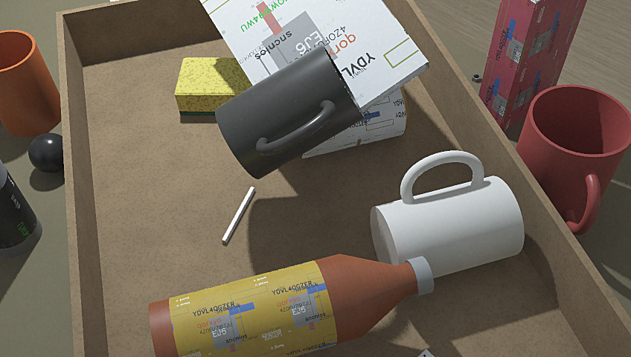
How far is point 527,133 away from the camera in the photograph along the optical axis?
563 mm

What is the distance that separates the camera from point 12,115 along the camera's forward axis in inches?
26.62

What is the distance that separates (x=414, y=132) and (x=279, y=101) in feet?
0.70

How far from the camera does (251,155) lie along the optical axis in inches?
21.17

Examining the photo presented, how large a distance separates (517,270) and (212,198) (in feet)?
1.00

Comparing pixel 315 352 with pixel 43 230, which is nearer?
pixel 315 352

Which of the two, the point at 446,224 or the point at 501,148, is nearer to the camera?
the point at 446,224

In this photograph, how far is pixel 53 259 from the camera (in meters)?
0.60

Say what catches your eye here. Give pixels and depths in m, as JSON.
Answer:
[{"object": "bottle", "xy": [286, 309], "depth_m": 0.453}, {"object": "ball", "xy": [47, 152], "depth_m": 0.636}, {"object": "mug", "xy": [287, 113], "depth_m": 0.526}]

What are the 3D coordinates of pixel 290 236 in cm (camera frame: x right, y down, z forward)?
(-2.4, 5.7, 60.4)

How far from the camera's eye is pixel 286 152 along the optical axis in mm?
544

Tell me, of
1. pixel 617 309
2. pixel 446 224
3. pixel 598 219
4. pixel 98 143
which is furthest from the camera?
pixel 98 143

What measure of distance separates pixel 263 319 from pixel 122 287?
0.19 meters

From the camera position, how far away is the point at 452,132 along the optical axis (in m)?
0.69

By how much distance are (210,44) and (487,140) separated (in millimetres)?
378

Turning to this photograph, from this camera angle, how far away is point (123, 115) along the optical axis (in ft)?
2.35

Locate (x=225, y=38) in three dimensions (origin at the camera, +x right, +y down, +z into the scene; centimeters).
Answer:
(-9.3, -14.4, 64.1)

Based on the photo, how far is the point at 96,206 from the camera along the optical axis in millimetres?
634
